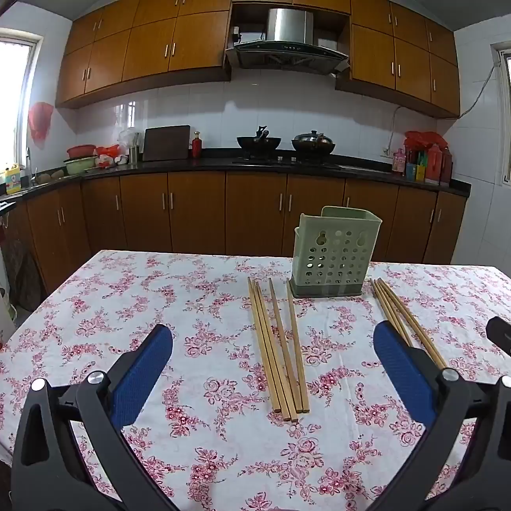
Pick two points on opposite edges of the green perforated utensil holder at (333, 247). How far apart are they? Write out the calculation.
Physical size ~ 15.6 cm
Edge pixels: (332, 296), (340, 206)
Apparent size = sqrt((340 - 332)**2 + (296 - 206)**2) = 90 px
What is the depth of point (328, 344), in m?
0.302
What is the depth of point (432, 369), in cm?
6.7
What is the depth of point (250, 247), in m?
1.620
